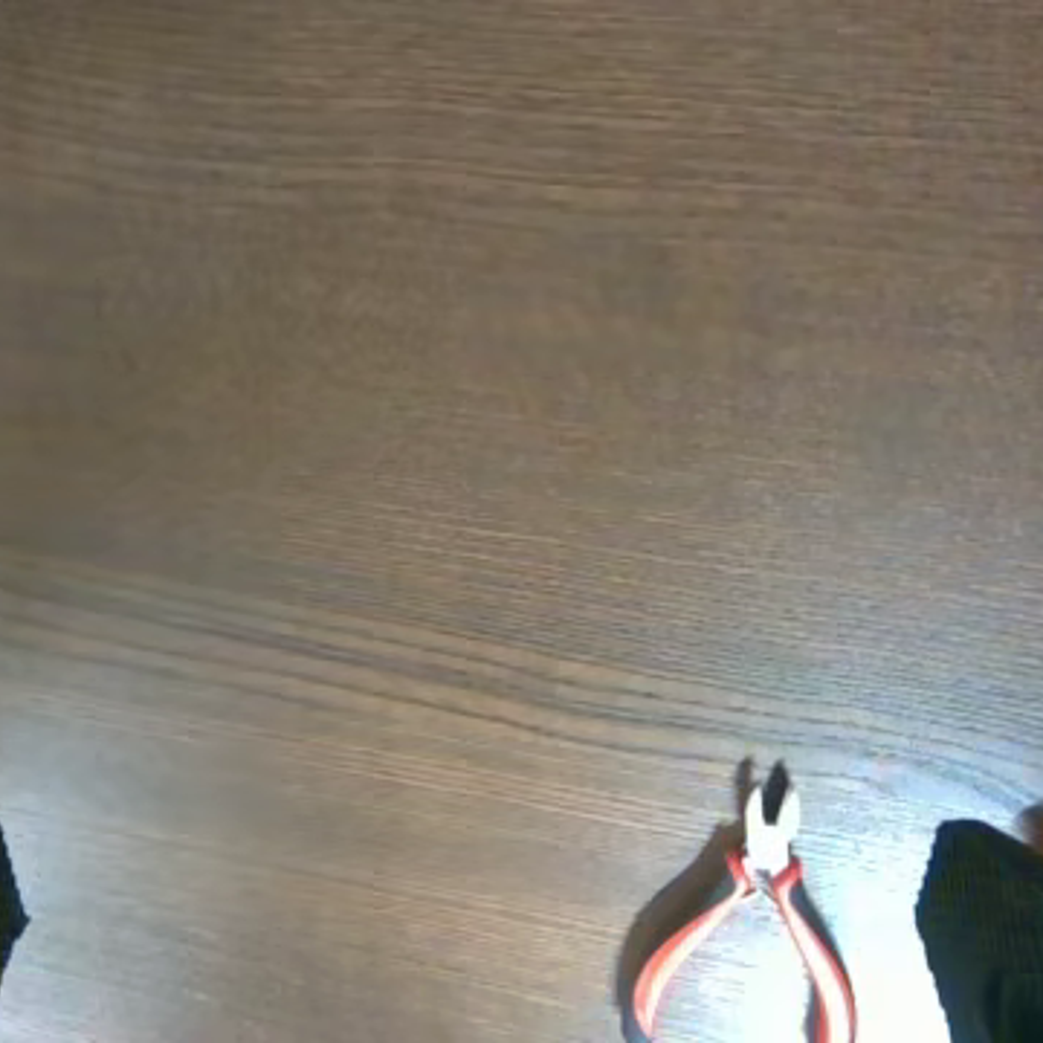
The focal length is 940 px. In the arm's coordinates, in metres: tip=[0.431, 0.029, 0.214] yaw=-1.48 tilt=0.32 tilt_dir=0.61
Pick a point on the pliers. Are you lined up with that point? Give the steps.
Pliers: pixel (766, 867)
Where the gripper would land: (568, 523)
Offset right in the image ≈ 0.070 m
Offset up in the image ≈ -0.114 m
Image right, in the arm's axes = (cos(yaw), sin(yaw)) = (cos(-1.48), sin(-1.48)) = (0.091, -0.996)
Image up, in the arm's axes = (-sin(yaw), cos(yaw)) = (0.996, 0.091)
Move = offset right × image right + offset up × image up = 0.070 × (0.091, -0.996) + (-0.114) × (0.996, 0.091) = (-0.107, -0.080) m
Target = tip + move = (0.431, 0.029) + (-0.107, -0.080) = (0.324, -0.051) m
Length of the move = √((-0.107)² + (-0.080)²) = 0.134 m
Lined up (within 0.02 m)? 0.134 ≥ 0.02, so no
